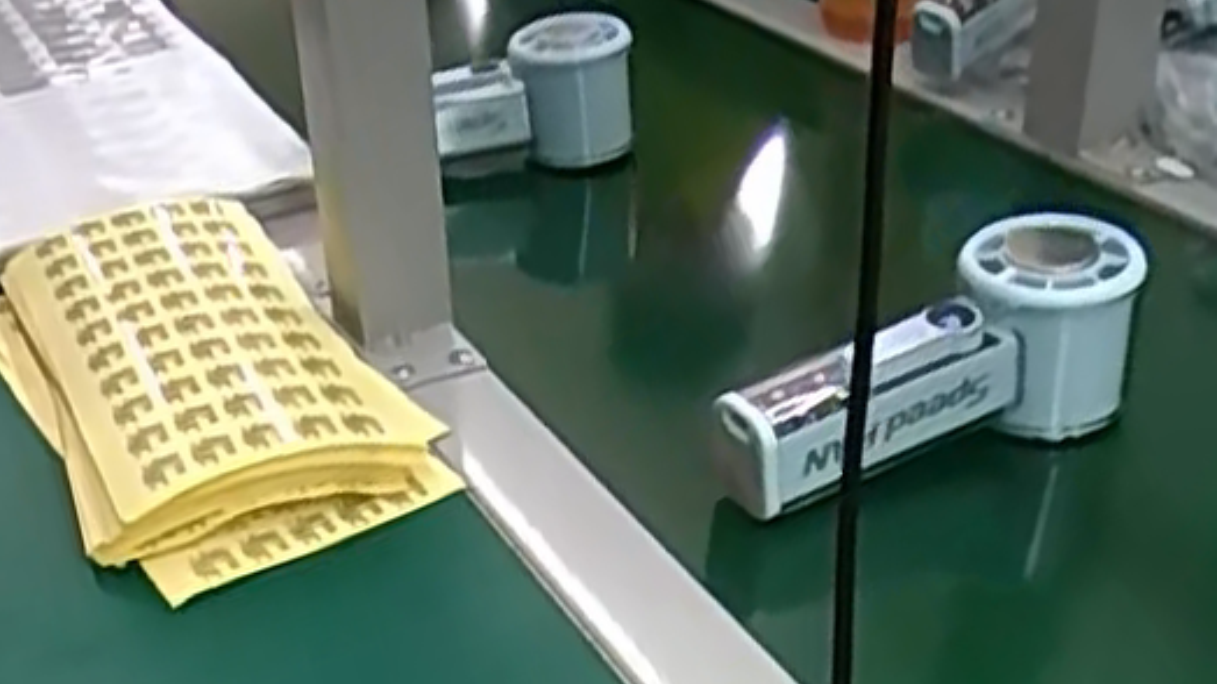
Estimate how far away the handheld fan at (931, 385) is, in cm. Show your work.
Edge pixels: (713, 412), (1138, 298)
True size ≈ 14.1 cm
Size in pixels = sqrt((1138 - 713)^2 + (412 - 298)^2) = 440 px
Focal length ≈ 1580 px
Distance = focal length * true size / size in pixels = 1580 * 14.1 / 440 = 50.6 cm
